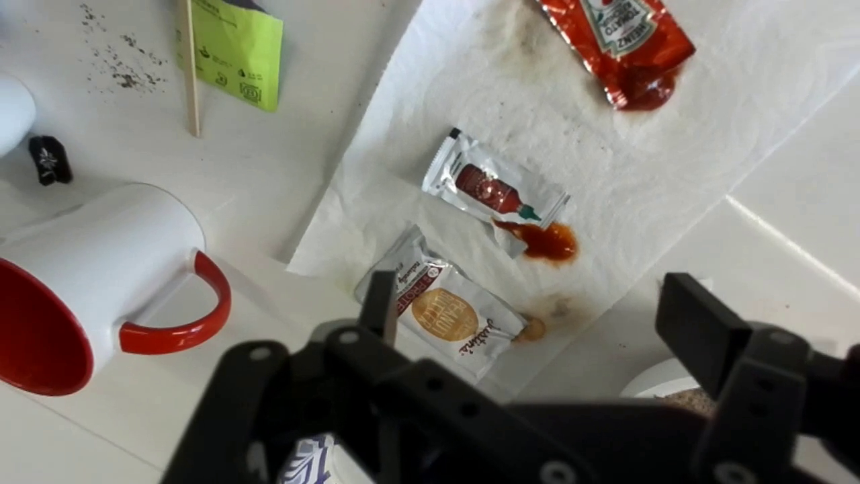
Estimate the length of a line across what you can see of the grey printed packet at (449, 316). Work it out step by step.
Real size ≈ 9.9 cm
Opposite edges: (382, 258), (496, 357)
Size in pixels = sqrt((496 - 382)^2 + (357 - 258)^2) = 151 px
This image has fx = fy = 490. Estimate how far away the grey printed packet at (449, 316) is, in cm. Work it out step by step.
Depth = focal length * real size / size in pixels = 490 * 9.9 / 151 = 32.1 cm
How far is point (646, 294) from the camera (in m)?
0.286
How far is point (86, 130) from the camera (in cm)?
31.1
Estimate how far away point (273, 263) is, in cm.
33.1
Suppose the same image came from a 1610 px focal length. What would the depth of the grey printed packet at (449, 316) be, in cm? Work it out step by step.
Depth = focal length * real size / size in pixels = 1610 * 9.9 / 151 = 105.6 cm
